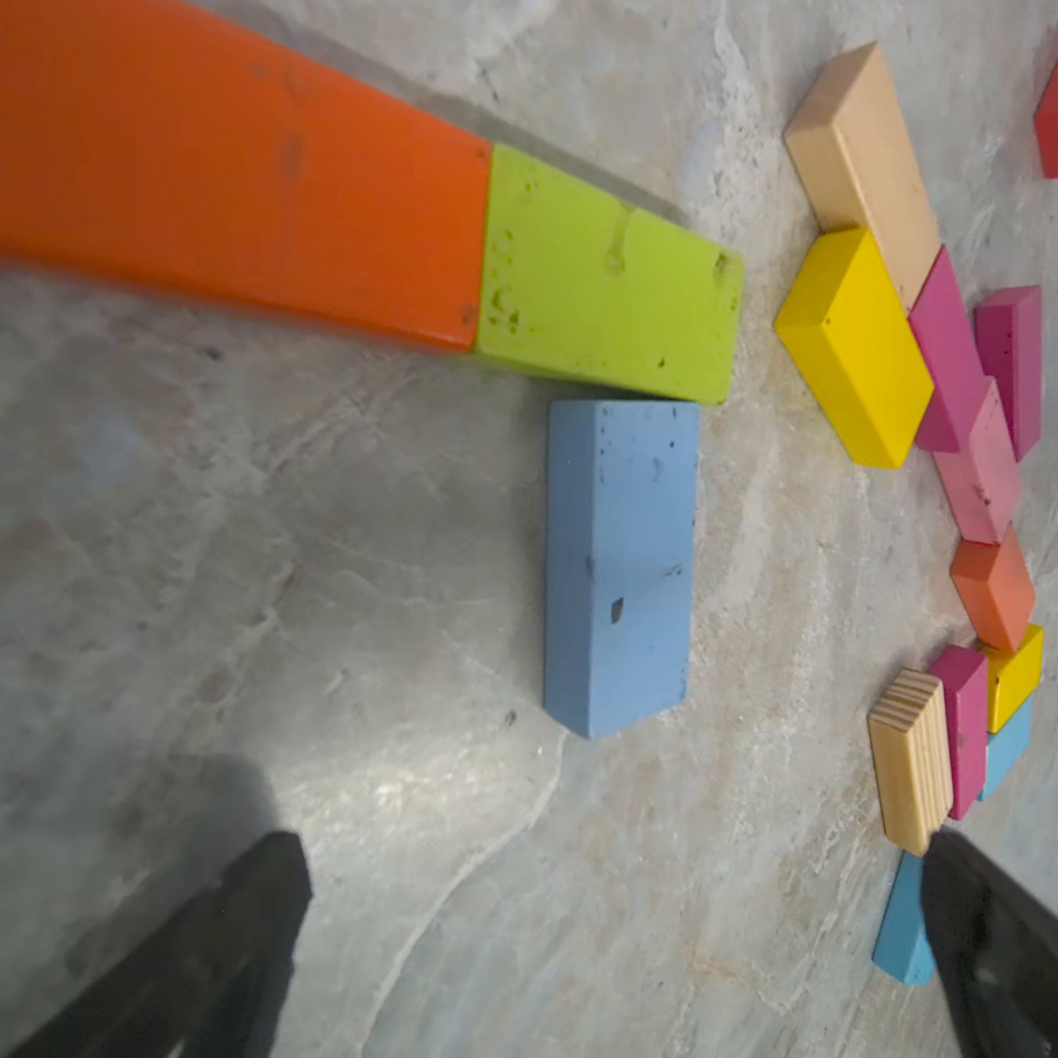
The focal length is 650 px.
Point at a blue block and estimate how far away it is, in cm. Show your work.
Pixel: (622, 562)
Edge pixels: (613, 734), (625, 400)
Span in pixels = sqrt((625 - 613)^2 + (734 - 400)^2) = 334 px
Real span: about 5.9 cm
Depth = focal length * real span / span in pixels = 650 * 5.9 / 334 = 11.5 cm
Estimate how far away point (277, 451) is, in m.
0.092
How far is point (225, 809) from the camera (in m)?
0.094
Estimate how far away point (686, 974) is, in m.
0.173
